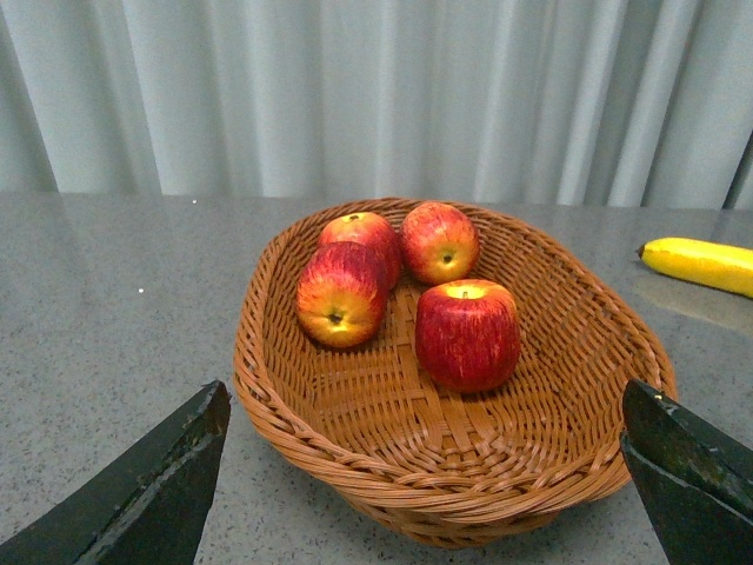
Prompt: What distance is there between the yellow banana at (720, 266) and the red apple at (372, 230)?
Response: around 340 mm

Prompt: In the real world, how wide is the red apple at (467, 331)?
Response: around 62 mm

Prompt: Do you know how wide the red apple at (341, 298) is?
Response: around 62 mm

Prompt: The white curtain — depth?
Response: around 624 mm

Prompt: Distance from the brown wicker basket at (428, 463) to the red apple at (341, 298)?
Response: around 117 mm

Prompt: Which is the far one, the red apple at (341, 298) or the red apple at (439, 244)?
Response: the red apple at (439, 244)

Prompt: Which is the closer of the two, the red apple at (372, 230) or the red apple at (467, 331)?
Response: the red apple at (467, 331)

